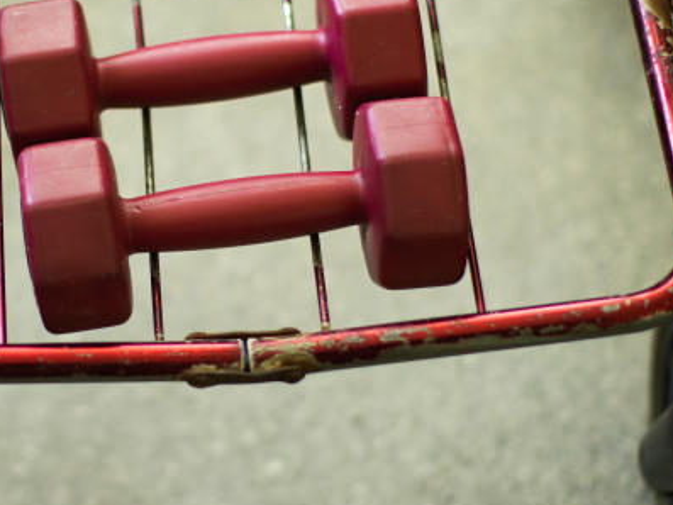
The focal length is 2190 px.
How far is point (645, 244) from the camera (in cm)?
131.8
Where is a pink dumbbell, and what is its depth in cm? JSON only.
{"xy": [246, 212], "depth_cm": 92.6}
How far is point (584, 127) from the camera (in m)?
1.376
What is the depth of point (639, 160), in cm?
136.0
